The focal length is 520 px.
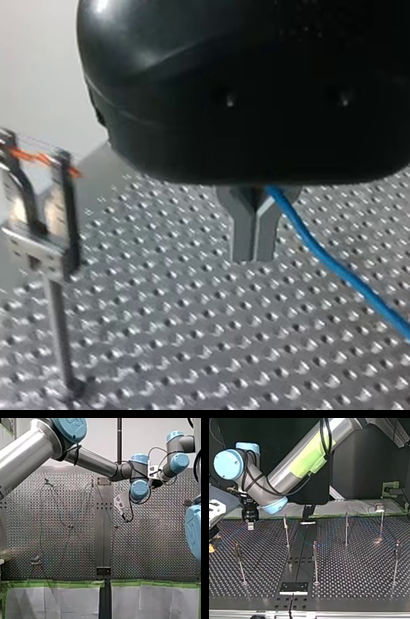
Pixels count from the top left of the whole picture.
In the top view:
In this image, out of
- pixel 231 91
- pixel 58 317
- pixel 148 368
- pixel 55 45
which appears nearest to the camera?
pixel 231 91

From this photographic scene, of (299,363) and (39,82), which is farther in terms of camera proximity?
(39,82)

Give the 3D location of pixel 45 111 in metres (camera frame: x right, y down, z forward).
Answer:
(-0.491, -0.286, 1.614)

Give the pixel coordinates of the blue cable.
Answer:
(363,287)

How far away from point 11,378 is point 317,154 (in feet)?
0.938

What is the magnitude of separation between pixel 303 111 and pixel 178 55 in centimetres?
2.2

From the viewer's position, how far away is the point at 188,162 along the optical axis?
0.092 meters

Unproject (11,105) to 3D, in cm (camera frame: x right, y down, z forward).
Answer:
(-61.3, -31.6, 166.4)

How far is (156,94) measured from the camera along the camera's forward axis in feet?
0.266

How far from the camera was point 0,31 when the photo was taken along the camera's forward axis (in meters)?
1.511

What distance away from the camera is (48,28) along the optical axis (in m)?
1.428

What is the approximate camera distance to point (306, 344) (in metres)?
0.354

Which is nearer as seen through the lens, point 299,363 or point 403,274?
point 299,363

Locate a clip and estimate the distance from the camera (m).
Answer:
(67, 216), 0.219 m

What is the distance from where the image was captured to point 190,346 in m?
0.343

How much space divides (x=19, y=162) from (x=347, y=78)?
17.0cm

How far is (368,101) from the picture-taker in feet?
0.268

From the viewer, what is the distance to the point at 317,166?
9.2cm

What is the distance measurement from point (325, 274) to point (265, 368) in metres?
0.106
